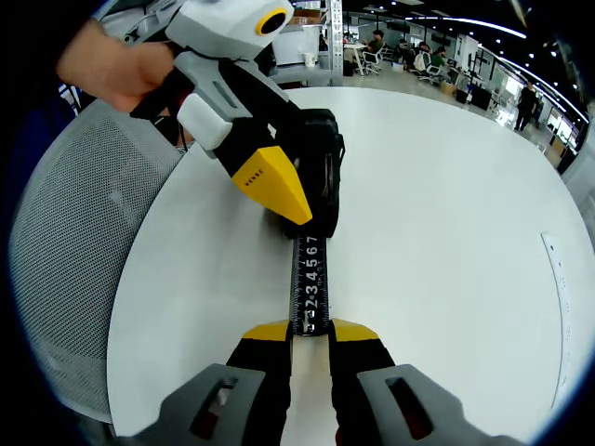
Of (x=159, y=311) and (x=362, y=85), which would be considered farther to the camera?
(x=362, y=85)

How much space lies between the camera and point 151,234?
184 millimetres

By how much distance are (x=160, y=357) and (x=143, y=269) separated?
0.097 meters

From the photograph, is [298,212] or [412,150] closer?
[298,212]

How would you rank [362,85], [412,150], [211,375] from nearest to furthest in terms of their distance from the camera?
[211,375], [412,150], [362,85]

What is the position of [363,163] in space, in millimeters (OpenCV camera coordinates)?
(69, -75, 214)

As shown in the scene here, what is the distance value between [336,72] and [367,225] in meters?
0.890

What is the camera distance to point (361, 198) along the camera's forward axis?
185 millimetres

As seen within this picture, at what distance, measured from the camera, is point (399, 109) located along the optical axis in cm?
31.3

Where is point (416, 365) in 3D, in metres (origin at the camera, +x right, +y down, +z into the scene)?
(0.079, 0.098, 0.098)

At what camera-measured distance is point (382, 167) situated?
209 millimetres

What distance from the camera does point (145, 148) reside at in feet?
0.705

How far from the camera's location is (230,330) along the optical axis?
0.126 metres

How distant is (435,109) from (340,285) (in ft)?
1.555

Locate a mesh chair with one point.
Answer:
[83,232]

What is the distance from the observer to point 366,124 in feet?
0.889

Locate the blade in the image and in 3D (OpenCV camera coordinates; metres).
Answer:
[309,280], at (0.003, 0.033, 0.123)

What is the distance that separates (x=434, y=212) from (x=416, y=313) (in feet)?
0.347

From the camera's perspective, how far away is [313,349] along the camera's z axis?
115mm

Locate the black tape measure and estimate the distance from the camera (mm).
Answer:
[323,148], 119 mm
